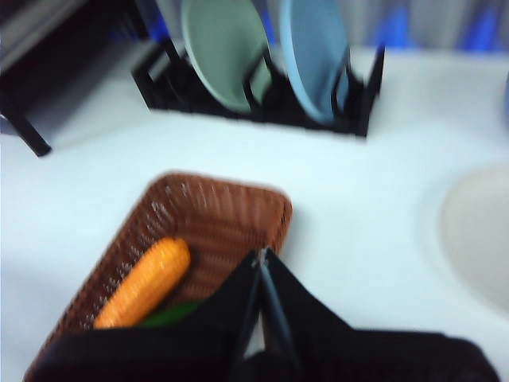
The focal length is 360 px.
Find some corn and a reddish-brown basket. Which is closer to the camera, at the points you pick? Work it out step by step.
Corn: pixel (161, 267), depth ≈ 39.3 cm
Reddish-brown basket: pixel (225, 219), depth ≈ 48.0 cm
Depths: 39.3 < 48.0
Closer to the camera: corn
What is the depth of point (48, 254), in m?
0.509
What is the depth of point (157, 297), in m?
0.390
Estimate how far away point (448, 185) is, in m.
0.479
